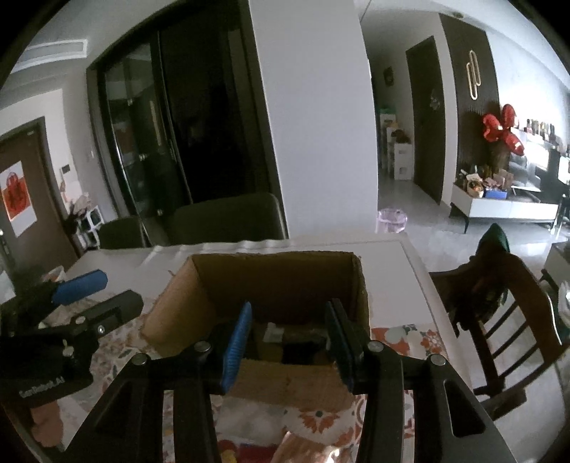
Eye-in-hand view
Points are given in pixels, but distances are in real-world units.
Operator: Report the point-to-point distance between the spot at (474, 291) and the spot at (177, 285). Use a full sentence.
Robot: The spot at (474, 291) and the spot at (177, 285) sit about 63.6 cm from each other.
Operator: is the spot at (406, 243) behind the spot at (330, 143) depth-wise
Robot: No
Operator: Which is further into the scene, the spot at (474, 291) or the spot at (158, 272)? Use a full sentence.
Robot: Comparing the spot at (474, 291) with the spot at (158, 272), the object at greater depth is the spot at (158, 272).
Operator: As seen in the photo, which lies farther from the camera: the spot at (372, 304) or the spot at (434, 146)? Use a full sentence.
Robot: Given the spot at (372, 304) and the spot at (434, 146), the farther one from the lens is the spot at (434, 146).
Operator: How far back from the lens is the spot at (177, 285)? Use a full sentence.
Robot: The spot at (177, 285) lies at roughly 26.5 cm from the camera.
